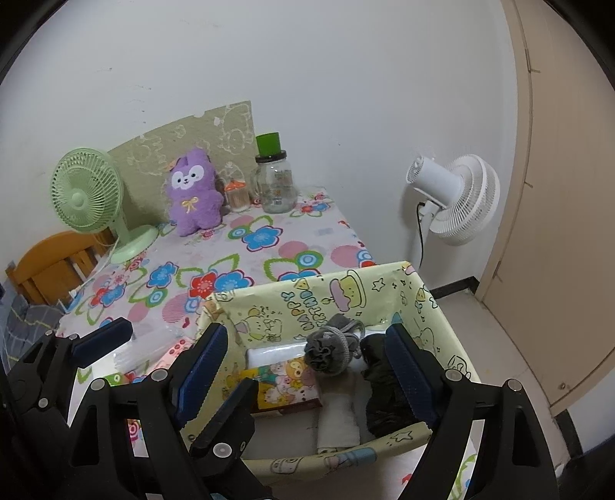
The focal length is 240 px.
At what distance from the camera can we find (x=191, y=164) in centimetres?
52.3

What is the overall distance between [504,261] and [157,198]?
1482 mm

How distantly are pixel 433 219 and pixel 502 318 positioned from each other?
33.85 inches

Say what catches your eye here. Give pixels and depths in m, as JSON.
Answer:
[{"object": "white floor fan", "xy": [457, 200], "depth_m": 0.543}, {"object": "cartoon packet", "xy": [288, 385], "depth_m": 0.198}, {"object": "dark cloth", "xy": [384, 392], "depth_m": 0.171}, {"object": "rolled grey sock", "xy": [329, 348], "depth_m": 0.184}, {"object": "flowered table", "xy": [246, 250], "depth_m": 0.447}, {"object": "white rolled cloth", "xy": [338, 421], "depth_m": 0.176}]

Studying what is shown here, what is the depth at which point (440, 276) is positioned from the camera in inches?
41.69

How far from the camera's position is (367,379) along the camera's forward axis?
185 millimetres

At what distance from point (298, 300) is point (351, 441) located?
13.8 cm

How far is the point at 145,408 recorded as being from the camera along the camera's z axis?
0.052m

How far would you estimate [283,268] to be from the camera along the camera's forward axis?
0.390 metres

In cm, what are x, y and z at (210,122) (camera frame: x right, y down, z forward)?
(-25.5, -37.8, 51.5)

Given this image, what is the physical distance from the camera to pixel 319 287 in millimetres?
215

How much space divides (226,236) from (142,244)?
0.854 ft

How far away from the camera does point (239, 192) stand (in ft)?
1.868

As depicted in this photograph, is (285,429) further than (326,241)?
No

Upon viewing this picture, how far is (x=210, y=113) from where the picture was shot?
500 millimetres

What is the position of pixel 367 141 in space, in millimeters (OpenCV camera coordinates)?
(183, -363, 622)

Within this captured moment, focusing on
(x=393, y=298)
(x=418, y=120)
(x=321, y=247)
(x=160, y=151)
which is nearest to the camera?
(x=393, y=298)
